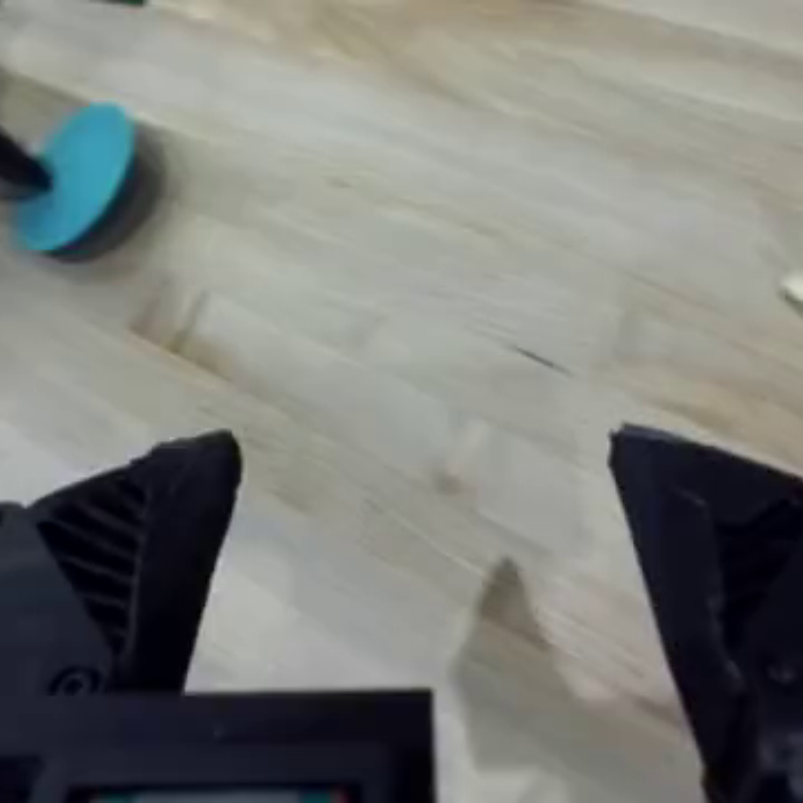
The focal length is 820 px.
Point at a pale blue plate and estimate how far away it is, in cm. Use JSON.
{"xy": [85, 157], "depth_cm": 56.2}
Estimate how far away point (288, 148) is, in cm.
54.1
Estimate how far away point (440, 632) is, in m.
0.417
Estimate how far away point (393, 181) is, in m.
0.512
